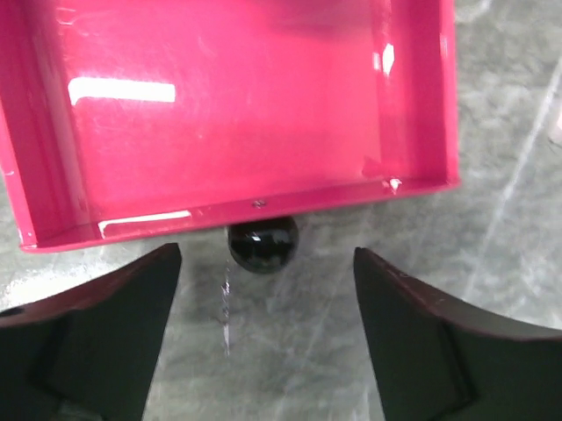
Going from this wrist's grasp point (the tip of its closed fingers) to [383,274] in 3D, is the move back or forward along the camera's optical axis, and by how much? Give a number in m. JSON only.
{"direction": "back", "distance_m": 0.041}

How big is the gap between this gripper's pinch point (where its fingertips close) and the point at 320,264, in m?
0.041

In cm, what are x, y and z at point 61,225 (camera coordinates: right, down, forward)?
(-8.5, 0.5, 13.3)

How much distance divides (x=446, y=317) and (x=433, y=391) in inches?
0.63

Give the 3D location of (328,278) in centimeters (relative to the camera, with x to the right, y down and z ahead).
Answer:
(2.6, 3.4, 18.0)

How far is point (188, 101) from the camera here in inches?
6.31

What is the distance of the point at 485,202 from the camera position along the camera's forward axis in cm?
19.3

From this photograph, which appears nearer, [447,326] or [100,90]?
[447,326]

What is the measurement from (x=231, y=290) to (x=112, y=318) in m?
0.083

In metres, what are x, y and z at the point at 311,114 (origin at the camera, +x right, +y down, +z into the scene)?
(0.015, -0.048, 0.169)

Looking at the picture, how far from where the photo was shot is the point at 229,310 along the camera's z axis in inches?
6.80

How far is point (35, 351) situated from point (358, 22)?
0.182m

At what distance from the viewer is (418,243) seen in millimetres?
188

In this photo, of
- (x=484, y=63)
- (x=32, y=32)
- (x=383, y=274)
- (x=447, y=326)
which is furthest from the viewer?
(x=484, y=63)

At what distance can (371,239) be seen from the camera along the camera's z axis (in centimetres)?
18.3

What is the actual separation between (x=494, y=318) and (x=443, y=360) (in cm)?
1.7

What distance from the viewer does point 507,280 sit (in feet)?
0.656

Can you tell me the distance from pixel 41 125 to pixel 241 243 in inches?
3.50

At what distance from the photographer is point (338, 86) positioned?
171mm

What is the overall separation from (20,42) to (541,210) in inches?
10.55

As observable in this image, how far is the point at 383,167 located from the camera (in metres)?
0.176

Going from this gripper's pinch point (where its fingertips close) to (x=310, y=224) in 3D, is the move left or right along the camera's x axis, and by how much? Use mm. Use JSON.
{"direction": "right", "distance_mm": 22}

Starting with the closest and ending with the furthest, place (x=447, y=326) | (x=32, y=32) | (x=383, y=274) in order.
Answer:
(x=447, y=326)
(x=383, y=274)
(x=32, y=32)

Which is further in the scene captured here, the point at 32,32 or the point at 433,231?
the point at 433,231

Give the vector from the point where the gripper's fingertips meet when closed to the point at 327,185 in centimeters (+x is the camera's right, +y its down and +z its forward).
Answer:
(2.9, -3.1, 2.2)

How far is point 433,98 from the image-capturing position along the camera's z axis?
5.86 inches

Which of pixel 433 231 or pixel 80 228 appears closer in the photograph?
pixel 80 228
